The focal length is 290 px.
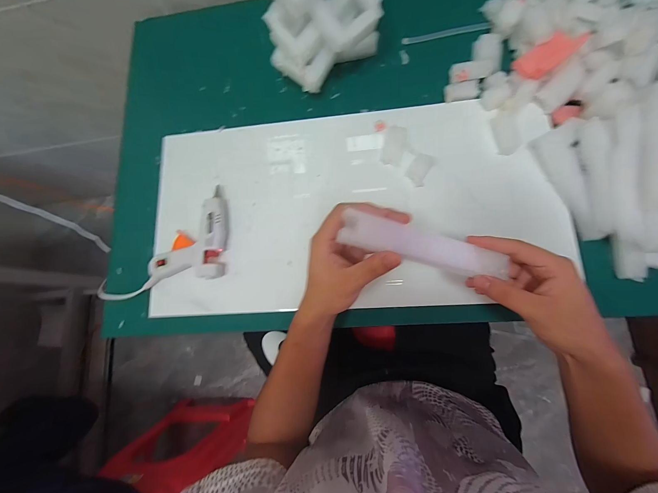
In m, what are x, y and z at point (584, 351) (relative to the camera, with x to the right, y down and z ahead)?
(0.224, 0.092, 0.251)

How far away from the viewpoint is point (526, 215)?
385 mm

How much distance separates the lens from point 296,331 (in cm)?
32.2

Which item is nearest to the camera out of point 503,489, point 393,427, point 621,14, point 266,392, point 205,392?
point 503,489

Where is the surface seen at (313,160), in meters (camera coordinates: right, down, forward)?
(-0.024, -0.133, 0.445)

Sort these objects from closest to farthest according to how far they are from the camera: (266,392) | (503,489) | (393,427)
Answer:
1. (503,489)
2. (393,427)
3. (266,392)

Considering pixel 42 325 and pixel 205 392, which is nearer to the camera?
pixel 205 392

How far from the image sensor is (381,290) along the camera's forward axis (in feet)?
1.325

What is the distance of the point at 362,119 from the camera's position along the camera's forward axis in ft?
1.453

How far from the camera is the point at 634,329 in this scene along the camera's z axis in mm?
922

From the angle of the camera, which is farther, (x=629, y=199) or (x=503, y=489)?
(x=629, y=199)

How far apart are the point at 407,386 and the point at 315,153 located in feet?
1.290

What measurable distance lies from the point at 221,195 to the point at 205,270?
116 millimetres

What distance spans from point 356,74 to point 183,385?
1193 mm

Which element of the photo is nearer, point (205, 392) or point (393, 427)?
point (393, 427)

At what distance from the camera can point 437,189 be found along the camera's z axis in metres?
0.415

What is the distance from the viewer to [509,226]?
0.386 metres

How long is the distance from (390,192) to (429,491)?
0.340 m

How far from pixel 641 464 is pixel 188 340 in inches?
46.42

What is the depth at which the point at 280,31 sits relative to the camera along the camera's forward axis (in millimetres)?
406

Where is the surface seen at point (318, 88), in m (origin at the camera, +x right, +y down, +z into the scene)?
(-0.015, -0.245, 0.442)

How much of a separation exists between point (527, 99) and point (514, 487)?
0.455m

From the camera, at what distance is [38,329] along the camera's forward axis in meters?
1.204
